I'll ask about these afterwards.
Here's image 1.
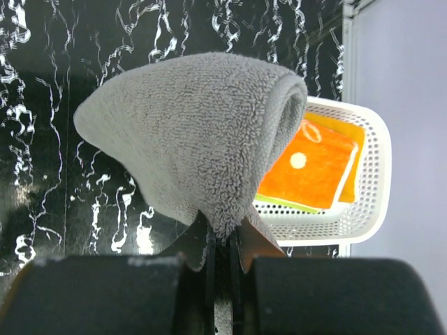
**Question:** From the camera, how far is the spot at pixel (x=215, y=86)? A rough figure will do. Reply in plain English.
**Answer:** The spot at pixel (x=215, y=86) appears at a camera distance of 11 cm.

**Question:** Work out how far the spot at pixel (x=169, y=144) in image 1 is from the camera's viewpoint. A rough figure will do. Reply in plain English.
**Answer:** Measured from the camera, the spot at pixel (x=169, y=144) in image 1 is 12 cm away.

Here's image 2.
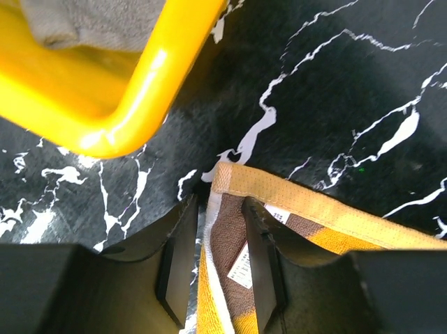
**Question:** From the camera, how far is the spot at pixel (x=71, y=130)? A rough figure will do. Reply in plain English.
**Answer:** The distance from the camera to the spot at pixel (x=71, y=130) is 7 cm.

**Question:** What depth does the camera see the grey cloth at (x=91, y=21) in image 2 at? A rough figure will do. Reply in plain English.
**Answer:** The distance between the camera and the grey cloth at (x=91, y=21) in image 2 comes out to 11 cm.

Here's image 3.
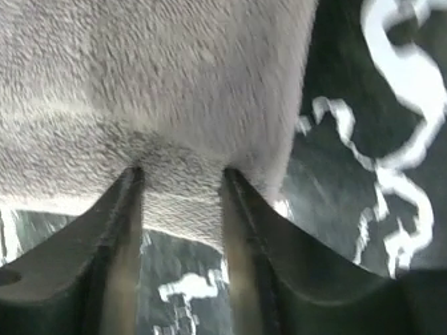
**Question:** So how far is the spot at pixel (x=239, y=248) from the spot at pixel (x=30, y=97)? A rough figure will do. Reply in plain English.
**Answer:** Straight-line distance, the spot at pixel (x=239, y=248) to the spot at pixel (x=30, y=97): 8 cm.

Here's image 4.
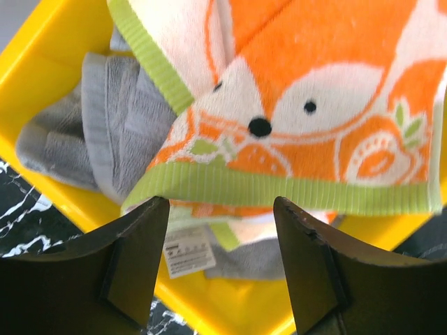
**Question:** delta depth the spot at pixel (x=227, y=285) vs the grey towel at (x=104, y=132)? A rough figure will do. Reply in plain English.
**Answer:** The spot at pixel (x=227, y=285) is farther from the camera than the grey towel at (x=104, y=132) by 4 cm.

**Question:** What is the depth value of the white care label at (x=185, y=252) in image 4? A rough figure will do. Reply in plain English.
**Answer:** From the lens, the white care label at (x=185, y=252) in image 4 is about 18 cm away.

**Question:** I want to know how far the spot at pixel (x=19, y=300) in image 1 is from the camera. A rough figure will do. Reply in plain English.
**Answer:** The spot at pixel (x=19, y=300) in image 1 has a depth from the camera of 3 cm.

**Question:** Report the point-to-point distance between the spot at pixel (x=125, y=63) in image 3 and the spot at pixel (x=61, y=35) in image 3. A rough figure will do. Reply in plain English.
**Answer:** The distance separating the spot at pixel (x=125, y=63) in image 3 and the spot at pixel (x=61, y=35) in image 3 is roughly 2 cm.

